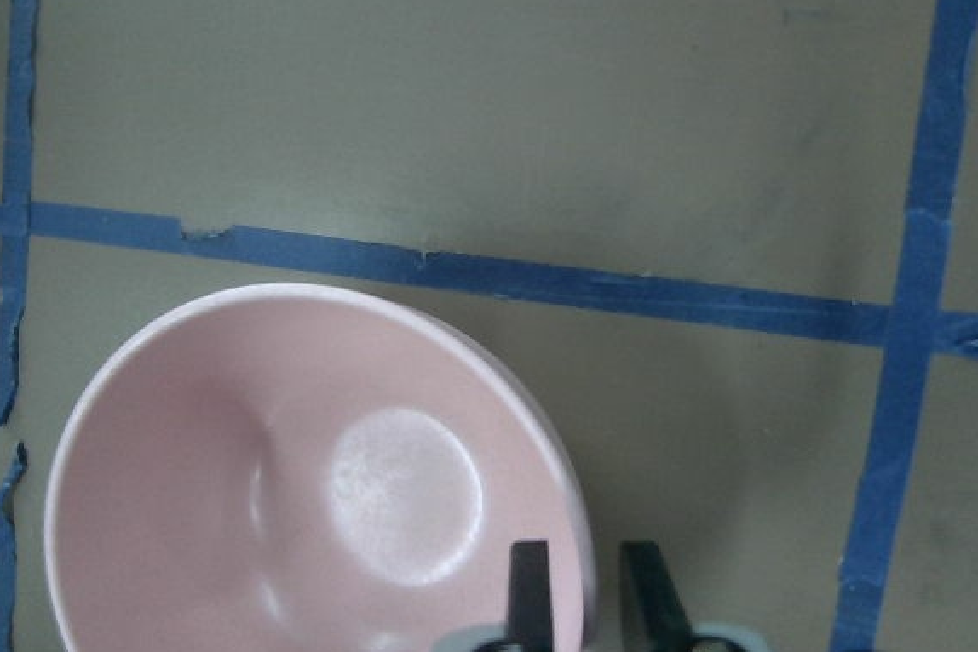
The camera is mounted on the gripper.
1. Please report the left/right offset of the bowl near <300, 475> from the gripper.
left by 2.8 inches
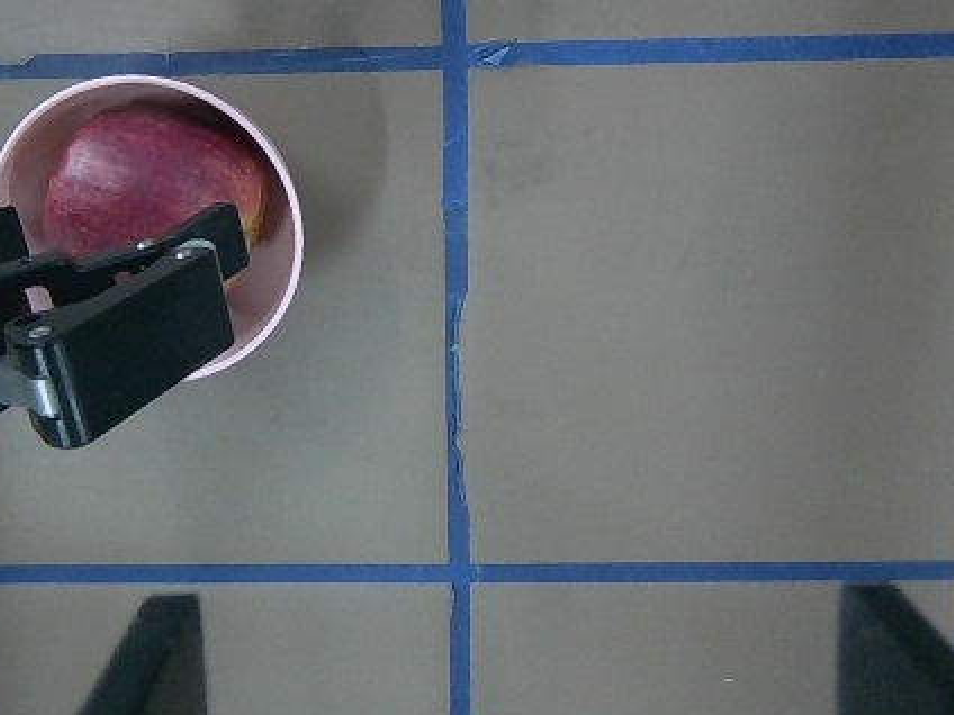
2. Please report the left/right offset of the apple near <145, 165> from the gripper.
left by 4.7 inches
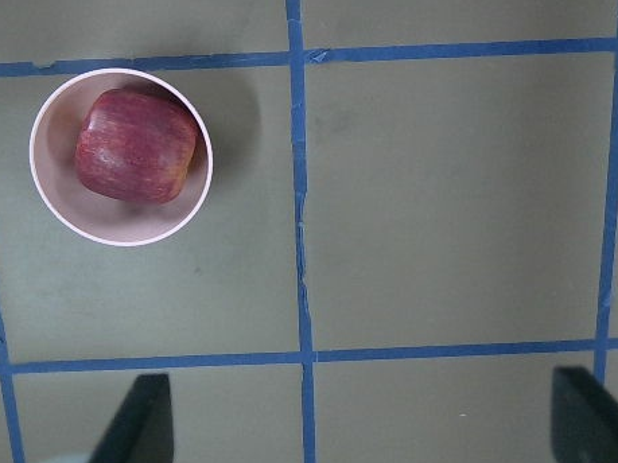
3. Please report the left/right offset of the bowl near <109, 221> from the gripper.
left by 6.1 inches
